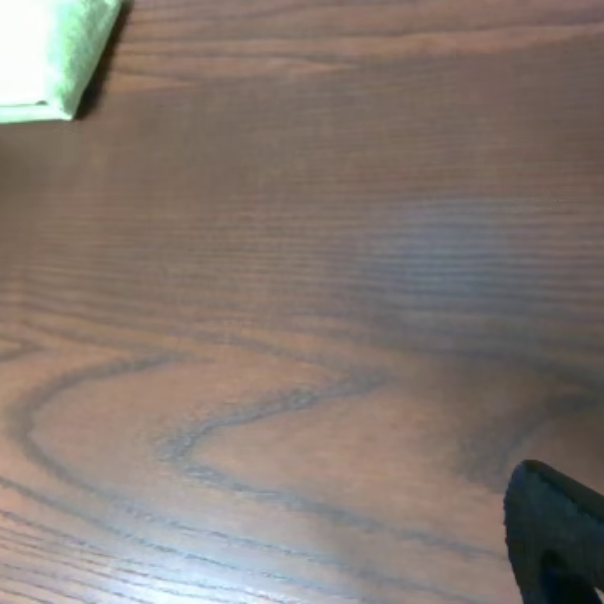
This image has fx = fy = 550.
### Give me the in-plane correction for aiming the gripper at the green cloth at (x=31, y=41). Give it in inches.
Left by 5.3 inches / up by 3.1 inches

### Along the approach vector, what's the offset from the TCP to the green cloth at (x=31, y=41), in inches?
12.4 inches

